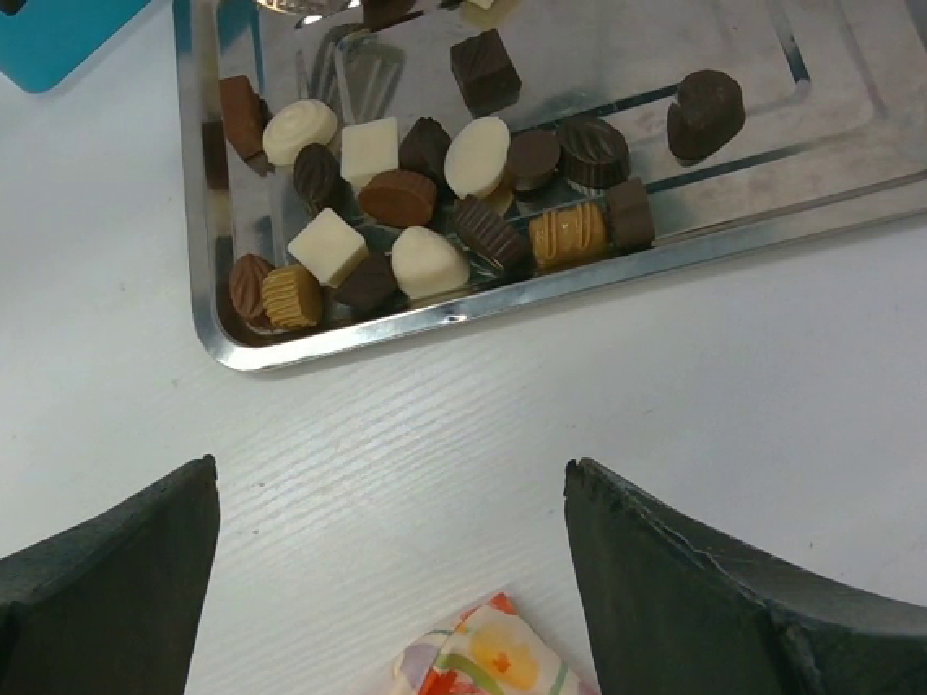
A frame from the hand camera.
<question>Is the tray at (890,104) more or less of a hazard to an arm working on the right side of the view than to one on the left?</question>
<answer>More</answer>
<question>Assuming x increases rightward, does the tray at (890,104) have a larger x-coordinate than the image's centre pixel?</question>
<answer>Yes</answer>
